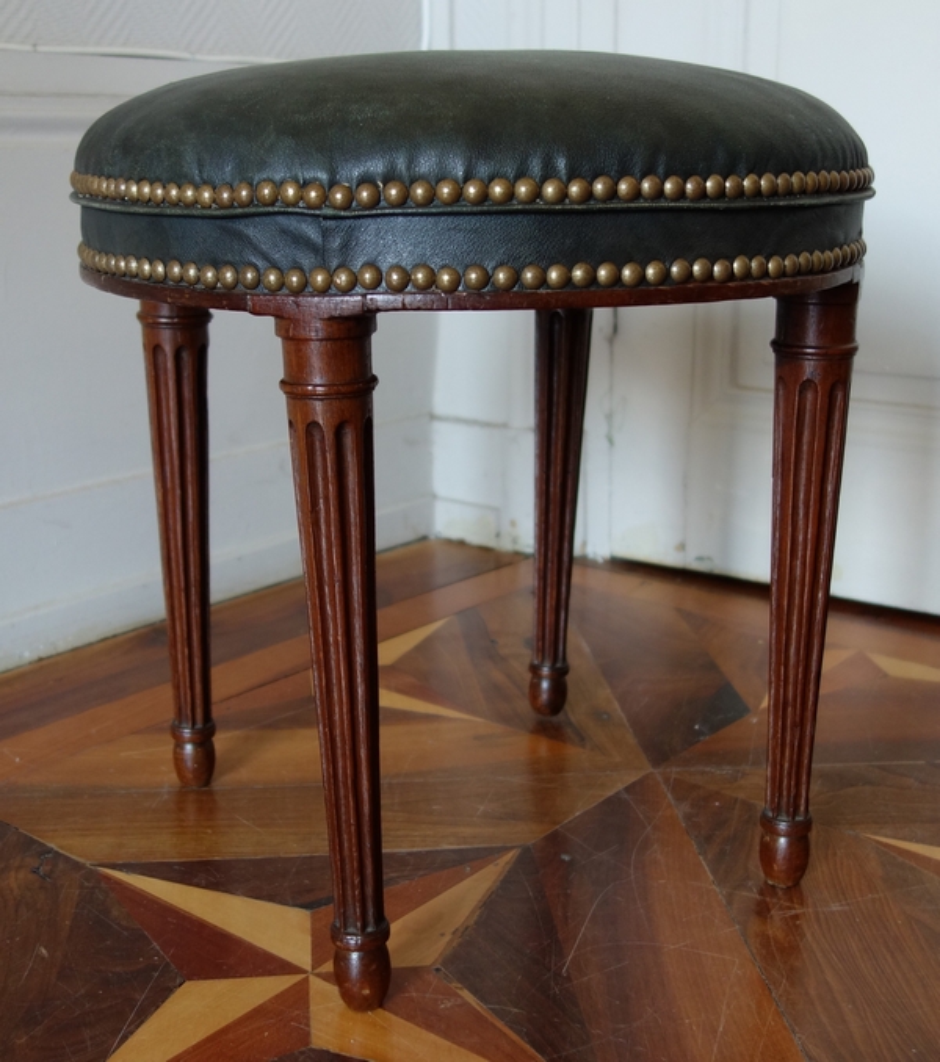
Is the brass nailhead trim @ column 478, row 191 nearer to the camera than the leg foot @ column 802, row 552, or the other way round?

brass nailhead trim

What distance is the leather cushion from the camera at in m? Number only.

0.903

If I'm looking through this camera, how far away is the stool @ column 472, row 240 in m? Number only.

0.917

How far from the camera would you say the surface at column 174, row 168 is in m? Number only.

0.955

